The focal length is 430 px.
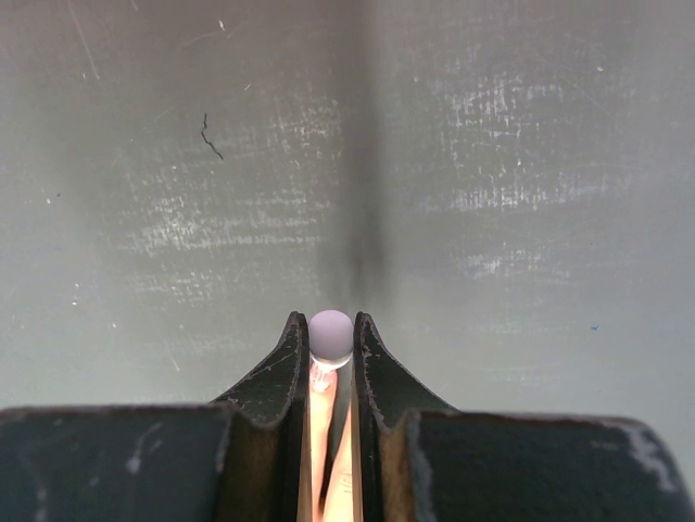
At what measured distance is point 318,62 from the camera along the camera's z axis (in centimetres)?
13.9

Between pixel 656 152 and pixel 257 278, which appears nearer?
pixel 656 152

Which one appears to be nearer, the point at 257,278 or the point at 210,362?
the point at 257,278

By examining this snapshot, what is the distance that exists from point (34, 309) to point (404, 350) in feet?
0.56

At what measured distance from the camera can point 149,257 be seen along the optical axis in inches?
6.97

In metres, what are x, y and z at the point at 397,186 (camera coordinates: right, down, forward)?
(0.018, -0.028, 0.154)

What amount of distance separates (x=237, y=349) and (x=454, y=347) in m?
0.10

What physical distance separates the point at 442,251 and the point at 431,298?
21mm

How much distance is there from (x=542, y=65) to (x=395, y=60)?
46mm

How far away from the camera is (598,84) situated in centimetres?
13.3

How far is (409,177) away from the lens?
5.99 inches

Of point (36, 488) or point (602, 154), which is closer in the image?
point (36, 488)

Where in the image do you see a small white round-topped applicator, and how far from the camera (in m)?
(331, 336), 0.118 m

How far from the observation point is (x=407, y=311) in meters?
0.18

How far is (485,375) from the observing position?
185 millimetres

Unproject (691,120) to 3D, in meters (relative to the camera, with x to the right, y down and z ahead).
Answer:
(0.110, -0.046, 0.135)

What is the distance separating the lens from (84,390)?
0.21 m

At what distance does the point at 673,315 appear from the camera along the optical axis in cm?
16.4
